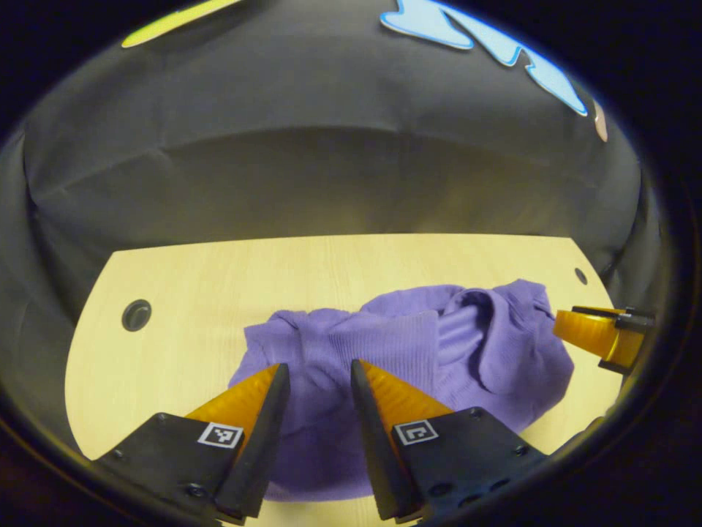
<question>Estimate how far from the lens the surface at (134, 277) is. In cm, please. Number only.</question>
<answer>28.0</answer>
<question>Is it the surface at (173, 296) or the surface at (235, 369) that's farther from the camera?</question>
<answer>surface at (173, 296)</answer>
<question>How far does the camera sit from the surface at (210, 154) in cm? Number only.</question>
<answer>24.9</answer>
